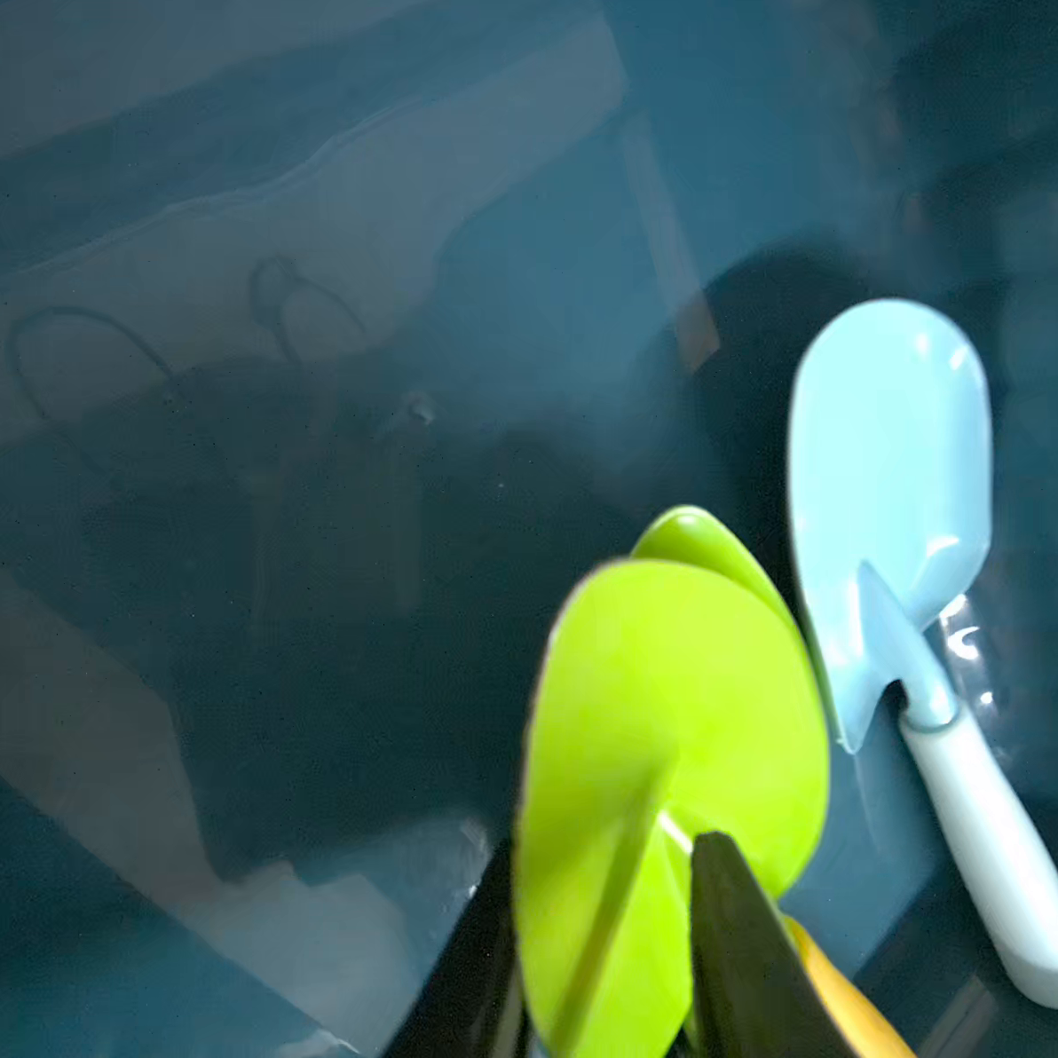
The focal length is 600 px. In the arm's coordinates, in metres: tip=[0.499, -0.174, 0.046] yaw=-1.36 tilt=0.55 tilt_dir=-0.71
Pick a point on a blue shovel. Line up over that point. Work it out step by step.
Blue shovel: pixel (891, 474)
Where the gripper would land: (561, 785)
Error right in the image: about 0.069 m
Error up in the image: about 0.055 m
Image right, in the arm's axes = (cos(yaw), sin(yaw)) = (cos(-1.36), sin(-1.36)) = (0.209, -0.978)
Image up, in the arm's axes = (-sin(yaw), cos(yaw)) = (0.978, 0.209)
Move = error right * image right + error up * image up = 0.069 * (0.209, -0.978) + 0.055 * (0.978, 0.209) = (0.068, -0.056) m
Target = tip + move = (0.499, -0.174) + (0.068, -0.056) = (0.567, -0.230) m
Distance to move = sqrt(0.068^2 + (-0.056)^2) = 0.088 m
Already lined up (within 0.02 m)? 0.088 >= 0.02, so no
